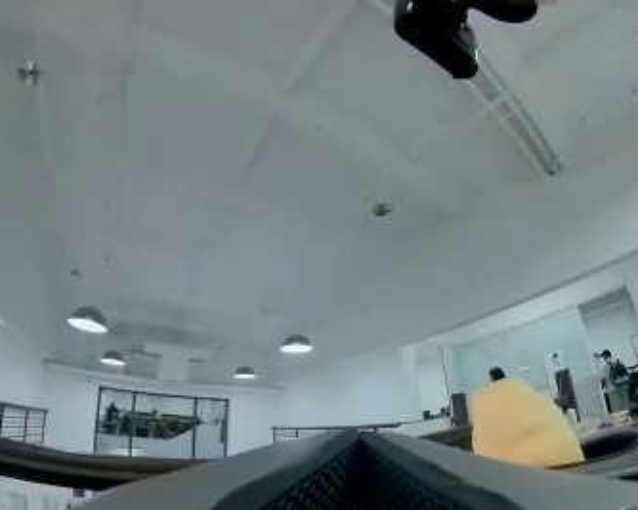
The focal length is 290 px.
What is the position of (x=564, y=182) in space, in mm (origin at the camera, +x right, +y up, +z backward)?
(2705, 899, -2538)

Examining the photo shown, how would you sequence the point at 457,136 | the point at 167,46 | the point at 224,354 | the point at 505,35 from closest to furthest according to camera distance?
1. the point at 505,35
2. the point at 167,46
3. the point at 457,136
4. the point at 224,354

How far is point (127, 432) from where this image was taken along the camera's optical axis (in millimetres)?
5447

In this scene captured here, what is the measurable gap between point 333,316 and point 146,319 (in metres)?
4.185

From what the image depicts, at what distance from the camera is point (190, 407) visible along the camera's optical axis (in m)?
5.956

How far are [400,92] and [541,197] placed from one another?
2029 mm

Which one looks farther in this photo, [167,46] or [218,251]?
[218,251]

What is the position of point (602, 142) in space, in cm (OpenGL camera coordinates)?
(300.7, 134.6, -218.8)

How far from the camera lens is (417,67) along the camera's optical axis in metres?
2.136

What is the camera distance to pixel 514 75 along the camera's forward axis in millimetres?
1868

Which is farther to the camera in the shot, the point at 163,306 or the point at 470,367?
the point at 163,306

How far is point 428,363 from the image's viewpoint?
504.4cm

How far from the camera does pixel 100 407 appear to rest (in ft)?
18.127

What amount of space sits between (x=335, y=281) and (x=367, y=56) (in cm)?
374.5

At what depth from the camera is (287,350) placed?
4451 mm

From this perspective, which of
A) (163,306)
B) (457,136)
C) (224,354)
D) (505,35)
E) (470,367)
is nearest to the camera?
(505,35)

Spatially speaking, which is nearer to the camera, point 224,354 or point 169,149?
point 169,149

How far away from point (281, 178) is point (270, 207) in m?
0.480

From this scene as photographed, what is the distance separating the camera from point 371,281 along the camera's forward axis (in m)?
4.832

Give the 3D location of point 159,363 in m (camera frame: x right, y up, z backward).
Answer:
(-3.470, -2.240, -5.618)

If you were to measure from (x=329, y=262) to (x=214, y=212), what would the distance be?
193.2 cm

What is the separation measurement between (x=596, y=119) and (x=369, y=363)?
4.817m

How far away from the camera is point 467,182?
318.4 centimetres
